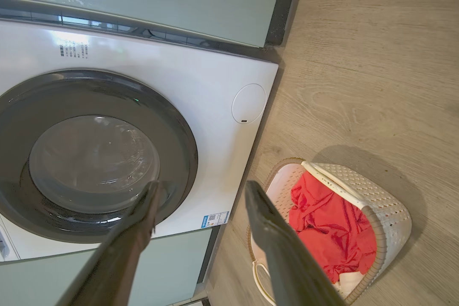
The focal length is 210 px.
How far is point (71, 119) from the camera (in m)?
0.451
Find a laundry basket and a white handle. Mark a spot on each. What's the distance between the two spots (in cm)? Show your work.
Laundry basket: pixel (385, 211), depth ≈ 28.2 cm
White handle: pixel (340, 187), depth ≈ 29.9 cm
Gap in the image plane ≈ 6.5 cm
Depth gap = 29.9 - 28.2 = 1.7 cm
Distance = √(gap in the image plane² + depth gap²) = √(6.5² + 1.7²) = 6.7 cm
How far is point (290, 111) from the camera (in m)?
0.576
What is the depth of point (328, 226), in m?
0.399
